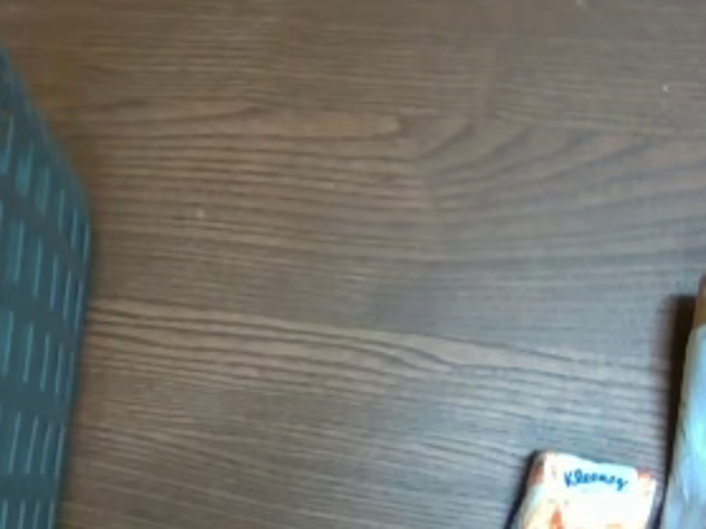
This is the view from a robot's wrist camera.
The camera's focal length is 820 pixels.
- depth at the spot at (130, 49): 49.1 cm
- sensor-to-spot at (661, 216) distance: 44.9 cm
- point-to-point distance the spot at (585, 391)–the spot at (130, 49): 32.2 cm
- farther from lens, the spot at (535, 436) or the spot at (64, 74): the spot at (64, 74)
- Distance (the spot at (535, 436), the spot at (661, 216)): 13.4 cm
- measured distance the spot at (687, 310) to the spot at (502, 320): 9.1 cm
